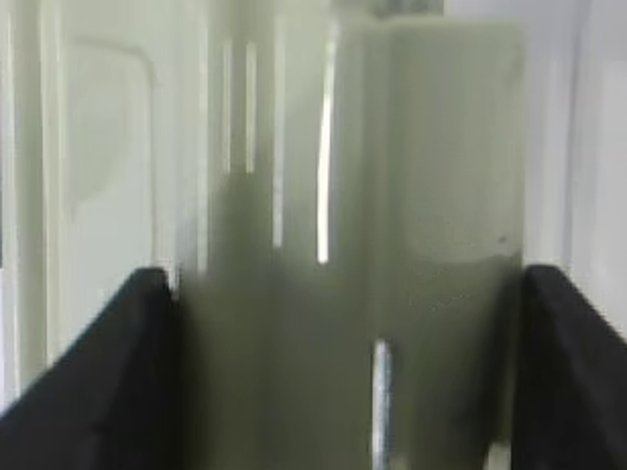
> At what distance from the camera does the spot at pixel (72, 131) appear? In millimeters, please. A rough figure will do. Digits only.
132
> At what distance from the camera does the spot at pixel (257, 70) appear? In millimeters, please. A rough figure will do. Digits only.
95
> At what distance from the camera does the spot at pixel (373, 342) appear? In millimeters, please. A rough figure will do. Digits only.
94
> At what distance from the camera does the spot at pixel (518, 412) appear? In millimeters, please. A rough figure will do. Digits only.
107
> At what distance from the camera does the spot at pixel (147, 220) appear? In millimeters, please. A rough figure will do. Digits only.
119
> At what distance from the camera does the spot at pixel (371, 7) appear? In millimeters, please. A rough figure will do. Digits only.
89
